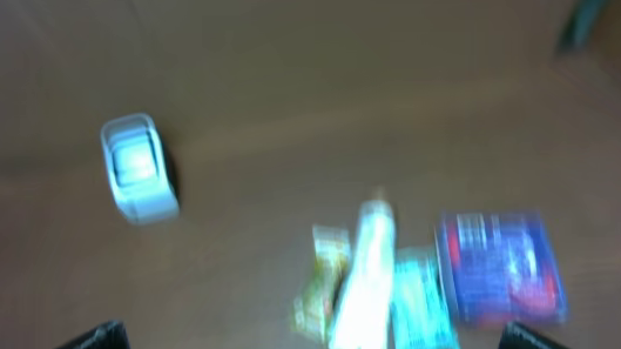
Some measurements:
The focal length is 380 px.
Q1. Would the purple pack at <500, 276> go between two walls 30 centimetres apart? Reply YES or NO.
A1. YES.

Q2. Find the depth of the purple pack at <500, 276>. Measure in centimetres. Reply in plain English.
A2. The estimated depth of the purple pack at <500, 276> from the camera is 45.7 centimetres.

